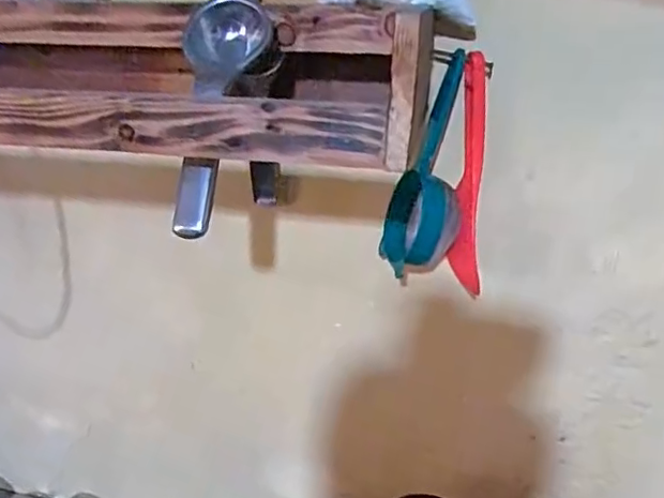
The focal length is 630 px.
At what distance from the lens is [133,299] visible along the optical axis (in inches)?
27.28

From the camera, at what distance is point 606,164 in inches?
21.54

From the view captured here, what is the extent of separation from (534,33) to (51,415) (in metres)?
0.703

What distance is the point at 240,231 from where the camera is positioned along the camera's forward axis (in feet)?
2.061

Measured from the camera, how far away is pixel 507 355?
2.089 ft

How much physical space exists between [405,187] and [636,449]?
35.9cm

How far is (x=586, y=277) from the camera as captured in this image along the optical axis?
23.17 inches

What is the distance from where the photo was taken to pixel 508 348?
24.91 inches

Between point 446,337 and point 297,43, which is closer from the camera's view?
point 297,43

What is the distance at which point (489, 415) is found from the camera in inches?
26.31

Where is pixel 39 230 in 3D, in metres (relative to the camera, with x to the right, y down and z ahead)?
(-0.309, -0.019, 0.651)

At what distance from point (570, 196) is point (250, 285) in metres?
0.315

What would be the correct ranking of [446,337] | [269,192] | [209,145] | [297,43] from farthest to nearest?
[446,337] > [269,192] > [297,43] > [209,145]

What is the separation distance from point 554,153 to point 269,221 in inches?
10.45

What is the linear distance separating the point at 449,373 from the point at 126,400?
38.3 cm

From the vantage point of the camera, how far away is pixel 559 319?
0.609 meters

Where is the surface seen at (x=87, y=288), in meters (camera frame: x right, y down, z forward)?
(-0.275, 0.044, 0.696)

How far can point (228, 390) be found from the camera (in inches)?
28.78

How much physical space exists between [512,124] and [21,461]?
762 mm

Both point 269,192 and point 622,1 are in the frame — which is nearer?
point 622,1

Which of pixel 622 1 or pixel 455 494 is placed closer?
pixel 622 1

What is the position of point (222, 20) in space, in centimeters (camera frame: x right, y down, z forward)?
(-8.0, -16.5, 45.2)

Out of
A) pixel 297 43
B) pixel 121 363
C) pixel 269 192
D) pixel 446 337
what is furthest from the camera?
pixel 121 363
